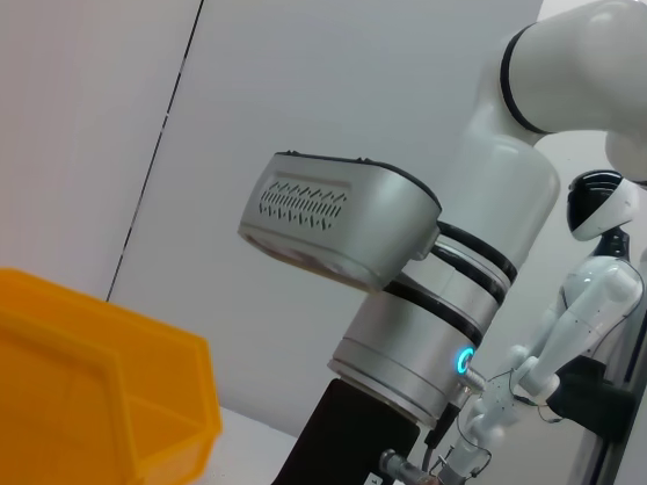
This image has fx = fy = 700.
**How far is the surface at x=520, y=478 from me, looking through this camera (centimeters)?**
About 224 centimeters from the camera.

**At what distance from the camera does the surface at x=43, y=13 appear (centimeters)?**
Roughly 60 centimeters from the viewpoint.

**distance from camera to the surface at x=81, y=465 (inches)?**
Roughly 16 inches from the viewpoint.

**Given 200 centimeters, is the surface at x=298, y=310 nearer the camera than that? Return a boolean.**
true

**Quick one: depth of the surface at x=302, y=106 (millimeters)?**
Its depth is about 855 millimeters.

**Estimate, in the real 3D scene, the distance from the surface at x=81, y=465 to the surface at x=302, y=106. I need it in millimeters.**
Around 543 millimeters.

